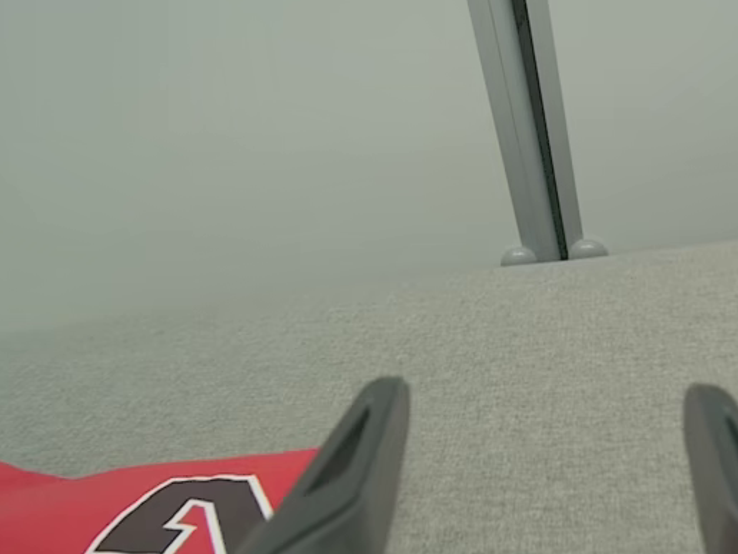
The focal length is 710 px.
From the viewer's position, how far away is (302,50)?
2.227ft

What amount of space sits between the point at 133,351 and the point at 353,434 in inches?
14.39

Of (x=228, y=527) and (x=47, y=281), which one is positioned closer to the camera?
(x=228, y=527)

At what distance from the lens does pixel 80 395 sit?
1.303ft

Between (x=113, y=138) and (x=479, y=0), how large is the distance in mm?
396

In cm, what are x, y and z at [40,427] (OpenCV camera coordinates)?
(-15.5, 7.4, 37.7)

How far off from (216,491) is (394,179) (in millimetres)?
510

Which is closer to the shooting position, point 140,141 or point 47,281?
point 140,141

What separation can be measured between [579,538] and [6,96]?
776mm

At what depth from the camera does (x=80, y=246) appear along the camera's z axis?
0.876 meters

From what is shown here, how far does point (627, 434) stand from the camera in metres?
0.231

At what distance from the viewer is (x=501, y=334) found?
32.3cm

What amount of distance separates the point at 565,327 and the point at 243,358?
16.8 centimetres

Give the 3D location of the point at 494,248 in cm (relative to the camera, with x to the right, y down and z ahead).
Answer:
(12.5, -3.1, 70.6)

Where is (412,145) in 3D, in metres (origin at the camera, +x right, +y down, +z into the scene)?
(0.043, -0.124, 0.684)

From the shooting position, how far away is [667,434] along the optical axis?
0.736 feet

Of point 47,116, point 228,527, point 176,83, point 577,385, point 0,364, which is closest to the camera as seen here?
point 228,527

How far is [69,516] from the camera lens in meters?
0.232

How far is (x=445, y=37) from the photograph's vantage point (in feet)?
2.064

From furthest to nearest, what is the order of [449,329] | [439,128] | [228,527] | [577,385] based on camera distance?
1. [439,128]
2. [449,329]
3. [577,385]
4. [228,527]

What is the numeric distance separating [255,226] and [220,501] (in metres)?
0.582

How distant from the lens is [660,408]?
23.8cm
